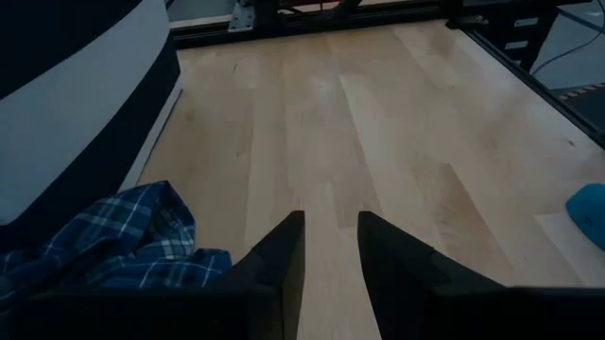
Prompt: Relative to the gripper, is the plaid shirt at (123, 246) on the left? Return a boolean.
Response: True

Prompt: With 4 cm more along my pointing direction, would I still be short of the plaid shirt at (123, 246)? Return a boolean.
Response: True

